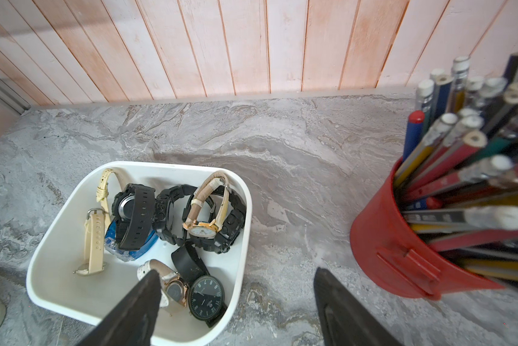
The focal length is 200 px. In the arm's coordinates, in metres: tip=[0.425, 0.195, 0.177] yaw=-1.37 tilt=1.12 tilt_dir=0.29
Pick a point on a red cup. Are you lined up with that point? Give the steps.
Red cup: pixel (397, 260)
Where the gripper would land, going straight down: (269, 310)
Gap right in the picture: about 0.109 m
Gap up in the picture: about 0.025 m
Picture right, in the arm's axes = (cos(yaw), sin(yaw)) = (cos(-1.37), sin(-1.37)) = (0.199, -0.980)
Picture up, in the arm's axes = (-sin(yaw), cos(yaw)) = (0.980, 0.199)
Move = gap right * picture right + gap up * picture up = 0.109 * (0.199, -0.980) + 0.025 * (0.980, 0.199) = (0.046, -0.102) m
New position = tip + move = (0.425, 0.195) + (0.046, -0.102) = (0.471, 0.093) m
Length of the move = sqrt(0.046^2 + (-0.102)^2) = 0.112 m
Lined up (within 0.02 m)? 0.112 >= 0.02, so no
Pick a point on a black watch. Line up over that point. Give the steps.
Black watch: pixel (206, 296)
Where the gripper would land, going straight down: (269, 310)
Gap right in the picture: about -0.067 m
Gap up in the picture: about 0.012 m
Picture right, in the arm's axes = (cos(yaw), sin(yaw)) = (cos(-1.37), sin(-1.37)) = (0.199, -0.980)
Picture up, in the arm's axes = (-sin(yaw), cos(yaw)) = (0.980, 0.199)
Move = gap right * picture right + gap up * picture up = -0.067 * (0.199, -0.980) + 0.012 * (0.980, 0.199) = (-0.002, 0.068) m
New position = tip + move = (0.425, 0.195) + (-0.002, 0.068) = (0.423, 0.263) m
Length of the move = sqrt((-0.002)^2 + 0.068^2) = 0.068 m
Lined up to begin with (within 0.02 m)? 0.068 >= 0.02, so no
